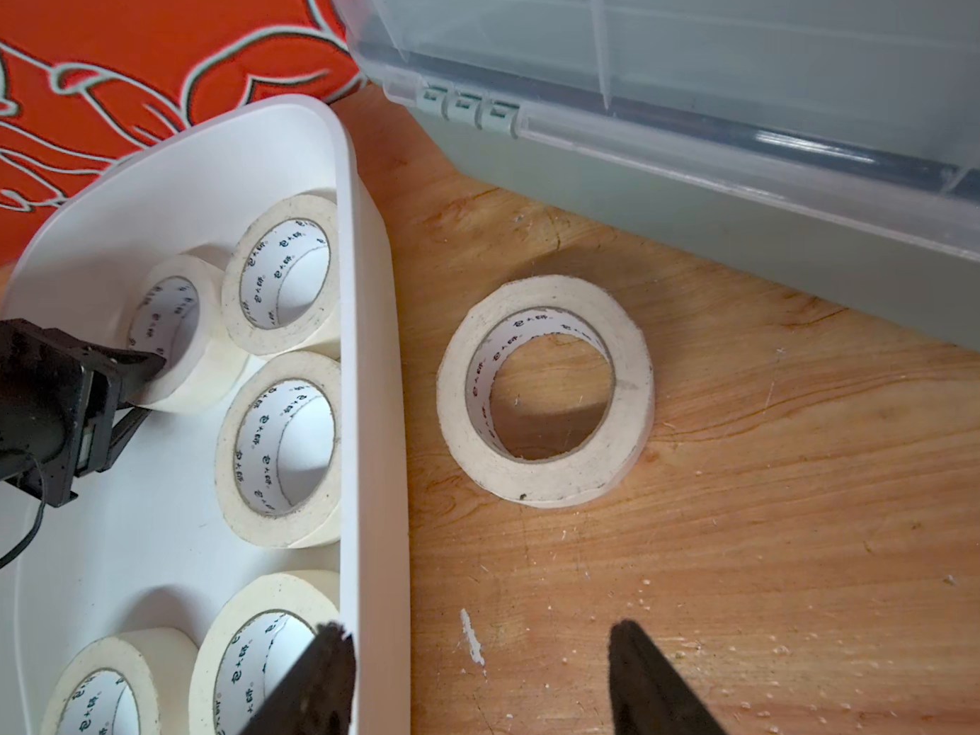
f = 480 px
1. Would sliding the held roll at x=172, y=332 a little rightward in the image bring it nearer to the loose roll at x=542, y=390?
Yes
2. Interpolating halfway from the loose roll at x=542, y=390 toward the held roll at x=172, y=332, is the new point to the left or right of where you started?
Left
